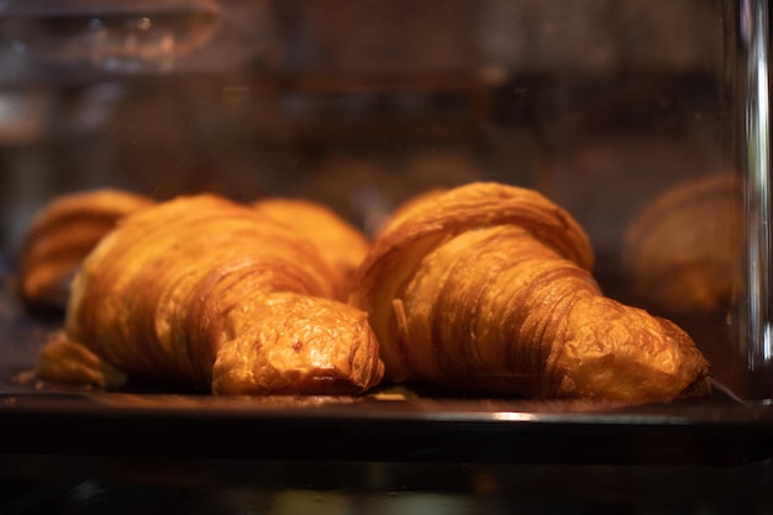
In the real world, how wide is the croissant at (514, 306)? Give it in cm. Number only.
6.6
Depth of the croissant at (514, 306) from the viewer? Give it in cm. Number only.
39.1
